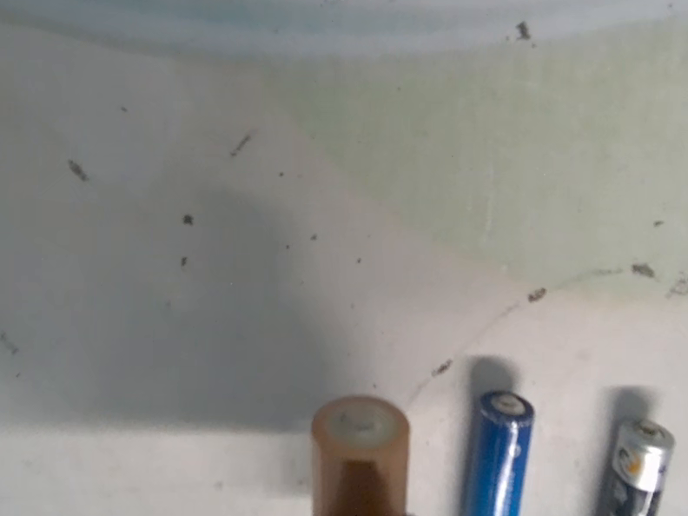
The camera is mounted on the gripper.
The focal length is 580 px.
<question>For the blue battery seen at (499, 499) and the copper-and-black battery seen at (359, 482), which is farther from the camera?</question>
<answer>blue battery</answer>
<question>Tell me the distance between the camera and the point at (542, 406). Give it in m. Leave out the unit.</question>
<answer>0.120</answer>
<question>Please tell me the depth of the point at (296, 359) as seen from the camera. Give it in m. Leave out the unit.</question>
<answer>0.113</answer>
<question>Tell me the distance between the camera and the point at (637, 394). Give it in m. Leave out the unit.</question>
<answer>0.120</answer>
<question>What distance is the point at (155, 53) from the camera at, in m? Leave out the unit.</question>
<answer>0.095</answer>
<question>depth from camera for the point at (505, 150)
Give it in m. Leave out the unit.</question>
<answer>0.103</answer>
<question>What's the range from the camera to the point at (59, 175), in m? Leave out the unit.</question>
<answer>0.100</answer>
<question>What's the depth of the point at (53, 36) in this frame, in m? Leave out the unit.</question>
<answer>0.093</answer>
